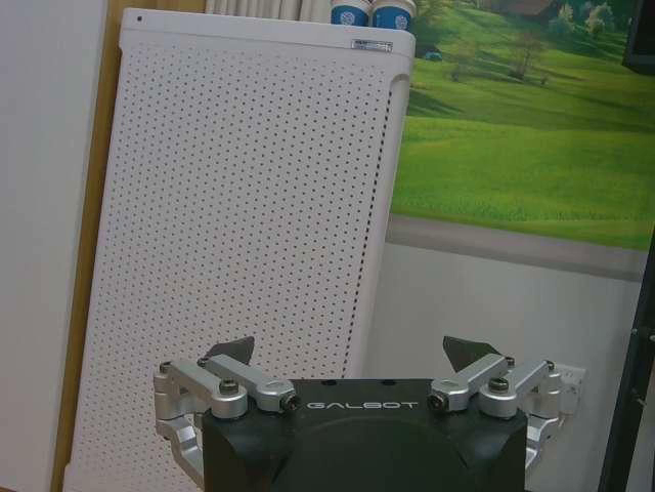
The spot at pixel <591, 83> — depth (cm)? Leave out the unit. -> 106.2
Tell me whether the spot at pixel <214, 142> is closer to the camera than the spot at pixel <437, 22>. (yes/no) -> yes
The spot at pixel <596, 393> is how far from the camera (cm)? Leave out the unit. -> 109.2
Camera distance of the spot at pixel <385, 224> (cm)? Leave out the unit. -> 72.0
The spot at pixel <385, 224> from the spot at pixel <437, 59>, distance (cm)? Leave out the unit. -> 66.7
Range to the spot at pixel <437, 59> (cm)? Leave out the unit. -> 112.3
What's the z-distance of the spot at pixel <405, 222> from the camera (cm)? Leave out the unit. -> 115.8
What distance separates the spot at pixel <405, 222> from the spot at pixel <591, 83> (cm)? Leave out the unit. -> 60.7
